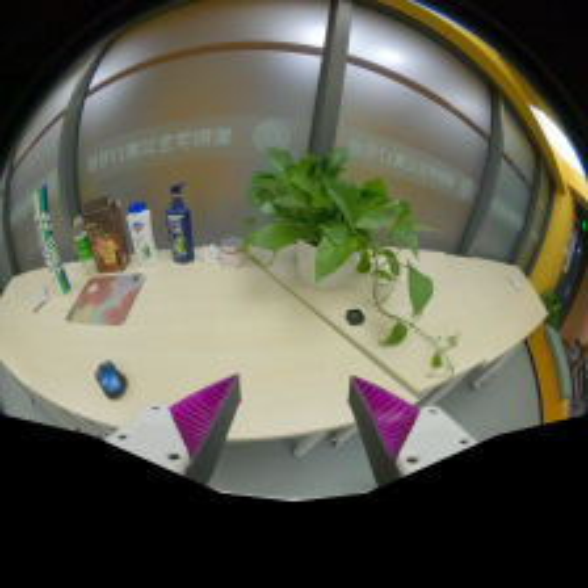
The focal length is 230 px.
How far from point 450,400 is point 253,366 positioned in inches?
57.77

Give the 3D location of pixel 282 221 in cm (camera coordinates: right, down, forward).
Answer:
(-2.6, -15.2, 47.5)

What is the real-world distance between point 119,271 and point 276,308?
533 mm

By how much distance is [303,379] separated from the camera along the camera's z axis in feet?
1.33

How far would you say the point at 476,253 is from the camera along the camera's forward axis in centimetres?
115.5

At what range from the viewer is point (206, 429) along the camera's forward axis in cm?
8.7

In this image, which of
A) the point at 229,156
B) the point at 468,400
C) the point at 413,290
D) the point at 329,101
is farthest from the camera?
the point at 468,400

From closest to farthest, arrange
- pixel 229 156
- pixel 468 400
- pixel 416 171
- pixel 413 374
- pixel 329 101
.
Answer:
pixel 413 374, pixel 329 101, pixel 229 156, pixel 416 171, pixel 468 400

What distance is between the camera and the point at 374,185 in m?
0.44

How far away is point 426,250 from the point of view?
38.28 inches

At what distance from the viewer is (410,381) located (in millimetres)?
420

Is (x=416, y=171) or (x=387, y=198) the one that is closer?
(x=387, y=198)

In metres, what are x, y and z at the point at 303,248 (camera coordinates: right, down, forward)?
(0.022, -0.111, 0.560)

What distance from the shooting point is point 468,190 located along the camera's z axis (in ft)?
2.76

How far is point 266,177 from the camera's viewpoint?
577 millimetres

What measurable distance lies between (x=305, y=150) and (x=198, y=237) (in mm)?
504

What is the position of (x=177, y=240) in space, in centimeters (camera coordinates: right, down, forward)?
(-33.7, -15.3, 58.9)

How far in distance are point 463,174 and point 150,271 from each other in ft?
4.57

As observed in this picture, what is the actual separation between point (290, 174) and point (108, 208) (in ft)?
1.68

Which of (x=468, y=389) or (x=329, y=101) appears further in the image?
(x=468, y=389)

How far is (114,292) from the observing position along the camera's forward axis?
499mm

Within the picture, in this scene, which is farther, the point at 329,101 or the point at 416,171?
the point at 416,171

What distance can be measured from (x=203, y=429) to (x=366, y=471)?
115.9 centimetres
